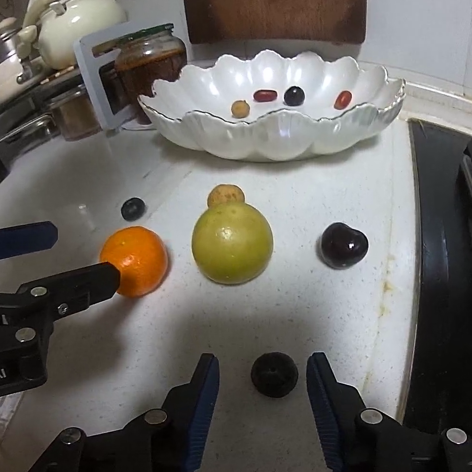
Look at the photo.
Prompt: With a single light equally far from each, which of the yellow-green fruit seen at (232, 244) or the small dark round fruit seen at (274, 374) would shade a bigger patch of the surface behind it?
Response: The yellow-green fruit

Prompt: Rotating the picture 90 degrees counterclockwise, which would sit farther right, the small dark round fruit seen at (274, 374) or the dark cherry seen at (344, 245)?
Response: The small dark round fruit

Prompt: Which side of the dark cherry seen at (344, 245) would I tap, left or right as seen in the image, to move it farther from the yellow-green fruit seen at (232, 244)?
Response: Left

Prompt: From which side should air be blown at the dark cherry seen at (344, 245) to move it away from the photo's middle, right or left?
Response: Left

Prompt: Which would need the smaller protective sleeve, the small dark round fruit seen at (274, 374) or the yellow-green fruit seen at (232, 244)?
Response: The small dark round fruit

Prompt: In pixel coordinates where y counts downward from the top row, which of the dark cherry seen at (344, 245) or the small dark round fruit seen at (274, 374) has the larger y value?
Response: The small dark round fruit

